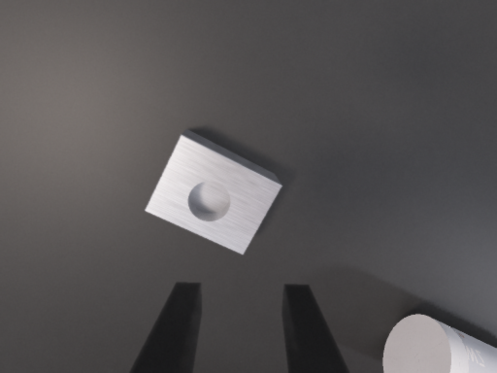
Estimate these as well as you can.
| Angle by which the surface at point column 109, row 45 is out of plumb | 90 degrees |
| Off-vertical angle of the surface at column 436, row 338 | 0 degrees |
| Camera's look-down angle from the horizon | 74 degrees |
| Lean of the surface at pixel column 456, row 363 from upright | 50 degrees |
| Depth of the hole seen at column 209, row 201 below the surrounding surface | 15 millimetres |
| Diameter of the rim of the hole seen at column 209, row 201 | 26 millimetres |
